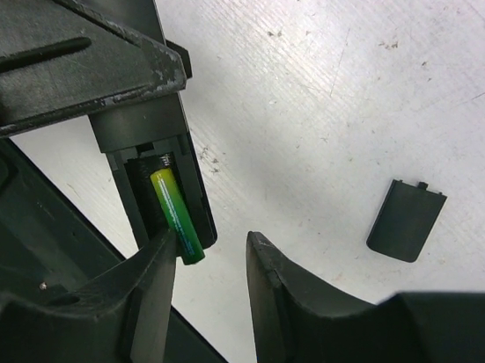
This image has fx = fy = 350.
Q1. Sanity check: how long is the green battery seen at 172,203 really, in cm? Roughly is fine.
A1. ~4 cm

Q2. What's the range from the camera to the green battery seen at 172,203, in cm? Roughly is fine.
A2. ~15 cm

